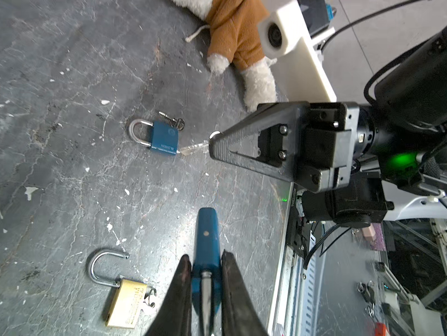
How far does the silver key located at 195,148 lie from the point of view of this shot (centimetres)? 28.4 cm
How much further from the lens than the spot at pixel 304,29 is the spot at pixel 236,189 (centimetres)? 17.9 cm
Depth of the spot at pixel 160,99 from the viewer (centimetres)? 26.0 cm
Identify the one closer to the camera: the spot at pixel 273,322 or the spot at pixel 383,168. The spot at pixel 383,168
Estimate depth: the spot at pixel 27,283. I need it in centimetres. 14.1 cm
